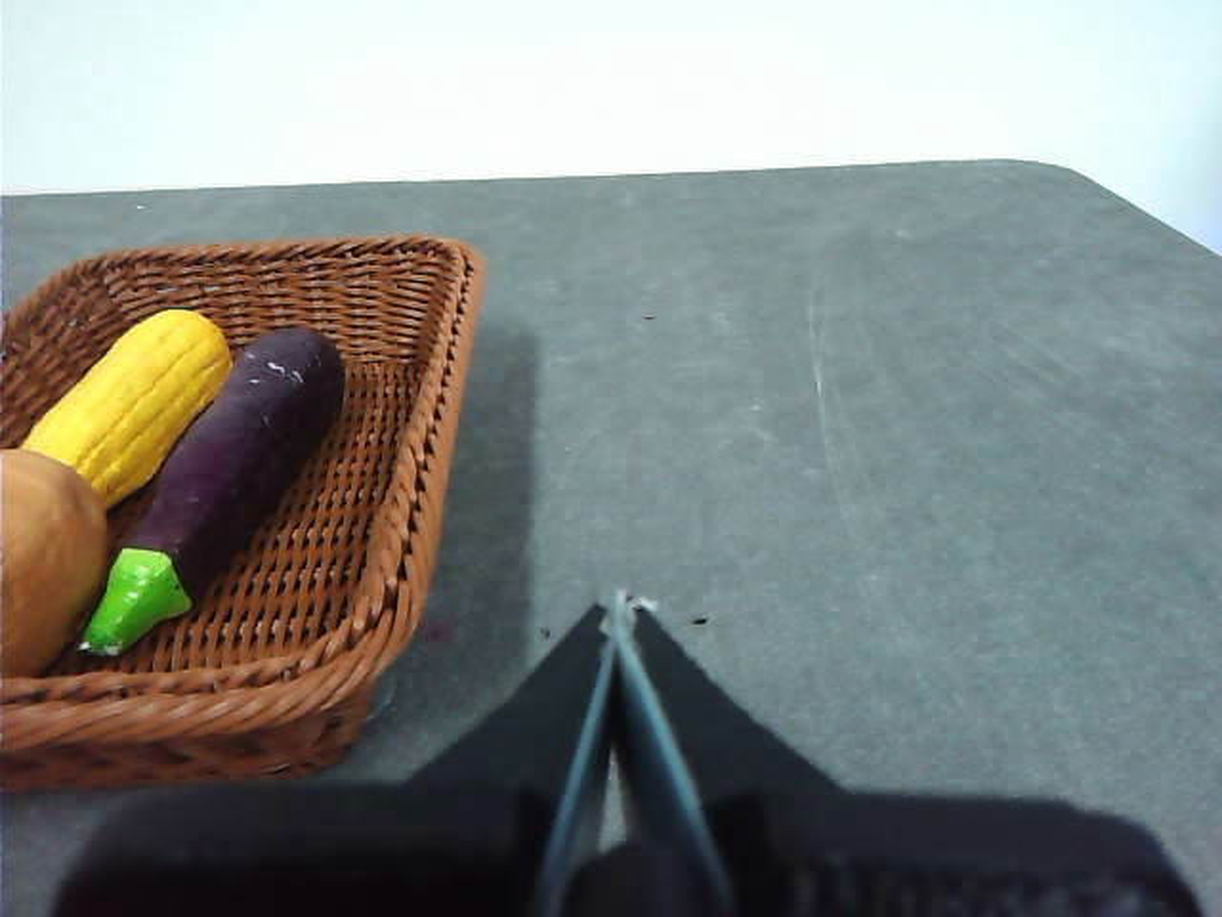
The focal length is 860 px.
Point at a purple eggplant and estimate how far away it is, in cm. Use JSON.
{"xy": [241, 469], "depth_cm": 29.9}
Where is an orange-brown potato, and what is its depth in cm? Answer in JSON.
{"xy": [37, 556], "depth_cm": 23.6}
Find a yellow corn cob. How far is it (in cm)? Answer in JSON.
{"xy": [132, 396], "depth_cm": 32.4}
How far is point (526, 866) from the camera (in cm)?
6.2
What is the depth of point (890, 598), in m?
0.303
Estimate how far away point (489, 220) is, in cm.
62.8
